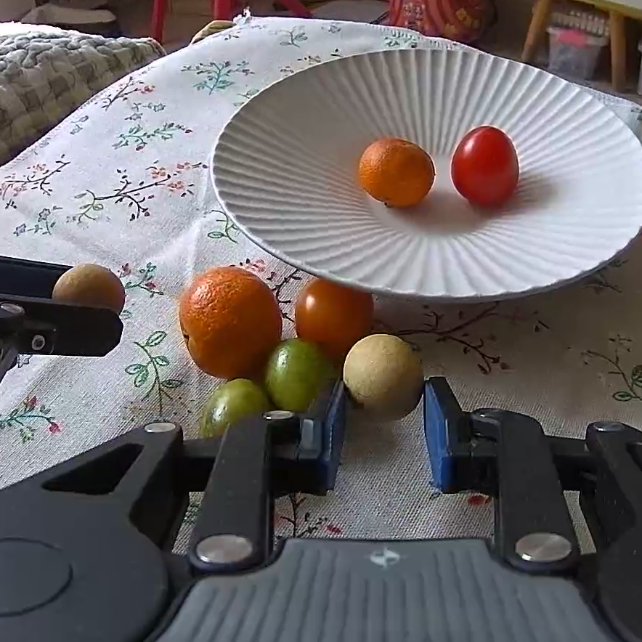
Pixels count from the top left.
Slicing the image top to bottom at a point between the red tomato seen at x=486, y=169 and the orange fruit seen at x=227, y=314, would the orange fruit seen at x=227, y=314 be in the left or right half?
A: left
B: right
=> A
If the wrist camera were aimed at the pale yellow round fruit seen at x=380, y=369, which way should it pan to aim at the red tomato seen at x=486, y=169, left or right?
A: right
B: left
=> A
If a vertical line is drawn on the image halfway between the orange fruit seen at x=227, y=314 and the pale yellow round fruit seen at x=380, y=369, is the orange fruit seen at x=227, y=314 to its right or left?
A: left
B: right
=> A
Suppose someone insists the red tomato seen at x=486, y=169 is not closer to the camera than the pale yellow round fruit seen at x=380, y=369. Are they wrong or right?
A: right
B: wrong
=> A
